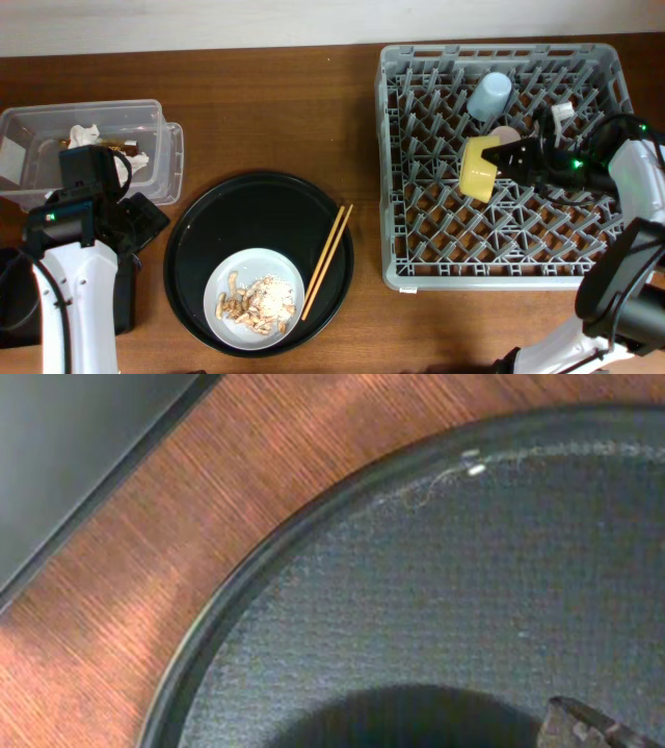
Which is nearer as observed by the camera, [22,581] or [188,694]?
[22,581]

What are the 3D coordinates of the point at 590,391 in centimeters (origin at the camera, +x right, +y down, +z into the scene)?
(9.8, -6.6, 27.6)

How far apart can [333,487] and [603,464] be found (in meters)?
0.105

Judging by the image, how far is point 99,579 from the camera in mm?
270

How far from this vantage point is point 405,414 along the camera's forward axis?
10.64 inches

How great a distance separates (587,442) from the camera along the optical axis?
274 millimetres

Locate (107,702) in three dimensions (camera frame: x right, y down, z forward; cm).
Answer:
(-9.5, 6.0, 28.1)

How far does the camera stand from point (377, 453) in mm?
272

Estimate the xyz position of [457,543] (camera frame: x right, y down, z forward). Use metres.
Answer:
(0.048, -0.007, 0.280)

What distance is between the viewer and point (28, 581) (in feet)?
0.820

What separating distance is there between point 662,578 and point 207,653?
18.2 cm

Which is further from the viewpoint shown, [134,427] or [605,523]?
[605,523]

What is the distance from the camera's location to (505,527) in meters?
0.280

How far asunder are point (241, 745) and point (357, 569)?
0.290ft

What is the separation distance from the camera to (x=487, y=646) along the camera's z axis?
0.290 meters

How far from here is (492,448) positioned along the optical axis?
0.881 feet

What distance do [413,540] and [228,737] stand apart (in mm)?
111

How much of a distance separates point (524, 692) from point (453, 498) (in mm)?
85

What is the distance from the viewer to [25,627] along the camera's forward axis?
0.271m

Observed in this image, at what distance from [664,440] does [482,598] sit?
8.9 cm

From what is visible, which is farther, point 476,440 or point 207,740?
point 207,740
